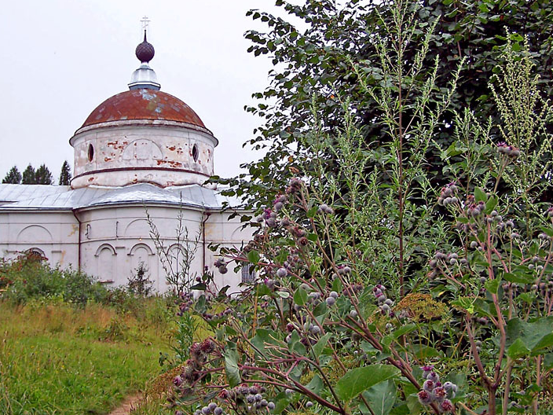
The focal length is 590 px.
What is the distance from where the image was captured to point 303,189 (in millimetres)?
1787

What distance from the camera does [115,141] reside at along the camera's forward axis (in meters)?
25.2

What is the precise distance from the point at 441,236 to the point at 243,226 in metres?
2.77

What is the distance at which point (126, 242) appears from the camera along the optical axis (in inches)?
893

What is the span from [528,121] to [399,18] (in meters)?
0.77

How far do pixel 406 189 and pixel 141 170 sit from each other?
2337 centimetres

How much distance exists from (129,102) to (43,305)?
48.2 feet

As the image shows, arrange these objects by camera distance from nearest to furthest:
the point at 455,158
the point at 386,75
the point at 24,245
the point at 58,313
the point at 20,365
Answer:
the point at 386,75
the point at 455,158
the point at 20,365
the point at 58,313
the point at 24,245

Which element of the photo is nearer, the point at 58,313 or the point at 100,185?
the point at 58,313

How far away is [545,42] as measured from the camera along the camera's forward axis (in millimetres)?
4094

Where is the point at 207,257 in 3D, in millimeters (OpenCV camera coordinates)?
(-2798, 2013, 23788)

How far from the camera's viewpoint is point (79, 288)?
1664 centimetres

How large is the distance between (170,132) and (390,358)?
24.9 metres

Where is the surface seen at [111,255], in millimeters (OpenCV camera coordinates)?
(-6483, 1896, 22920)

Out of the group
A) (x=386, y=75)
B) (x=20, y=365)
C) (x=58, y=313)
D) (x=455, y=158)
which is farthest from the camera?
(x=58, y=313)

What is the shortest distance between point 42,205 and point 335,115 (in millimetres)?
22436

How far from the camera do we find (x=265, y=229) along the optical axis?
6.97ft

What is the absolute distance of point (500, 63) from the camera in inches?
163

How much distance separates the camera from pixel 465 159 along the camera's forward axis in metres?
2.75

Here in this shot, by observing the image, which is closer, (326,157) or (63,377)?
(326,157)

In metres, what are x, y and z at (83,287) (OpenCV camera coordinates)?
(-5.62, 2.32, 16.97)

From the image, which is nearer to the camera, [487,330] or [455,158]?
[487,330]

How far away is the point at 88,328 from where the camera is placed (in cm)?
1062
